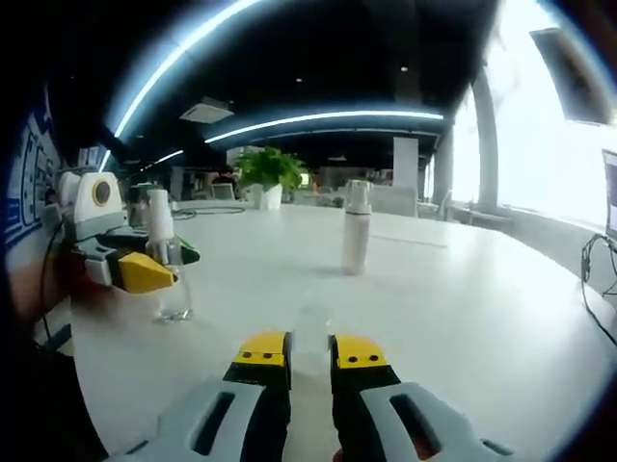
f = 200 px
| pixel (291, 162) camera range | 92.7 centimetres |
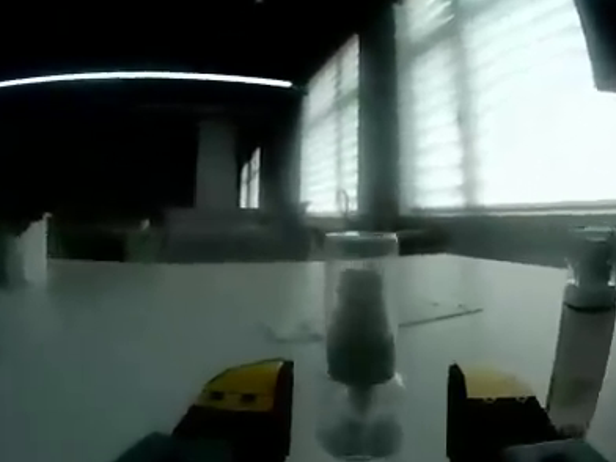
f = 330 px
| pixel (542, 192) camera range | 99.5 centimetres |
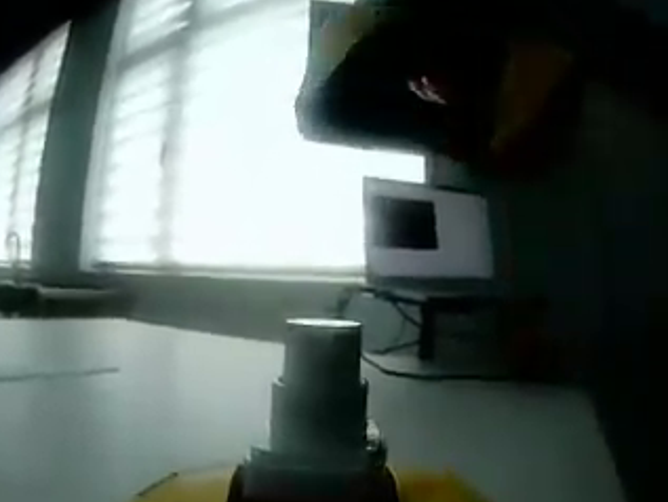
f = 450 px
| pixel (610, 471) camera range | 25.2 centimetres |
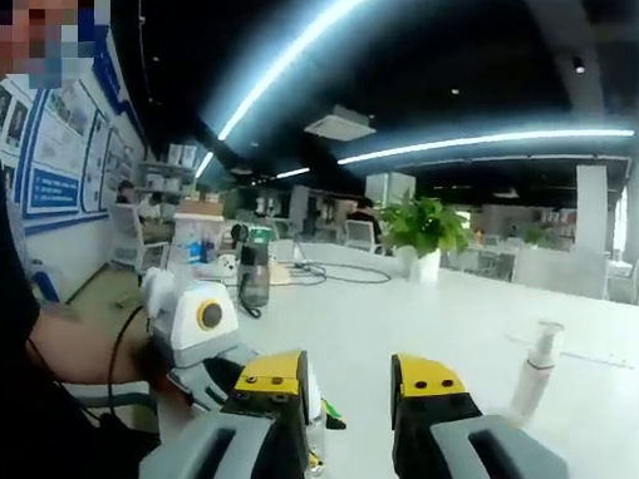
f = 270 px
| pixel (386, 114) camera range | 350.1 centimetres |
